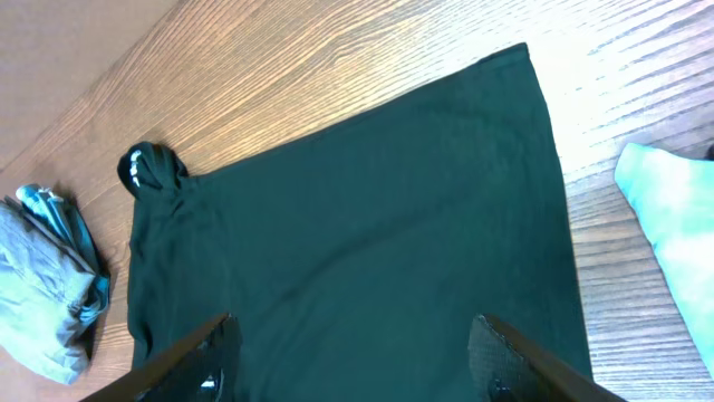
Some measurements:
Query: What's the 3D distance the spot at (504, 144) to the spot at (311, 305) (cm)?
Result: roughly 25.0 cm
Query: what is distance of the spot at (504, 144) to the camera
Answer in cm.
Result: roughly 27.9 cm
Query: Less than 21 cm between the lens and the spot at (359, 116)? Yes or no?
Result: no
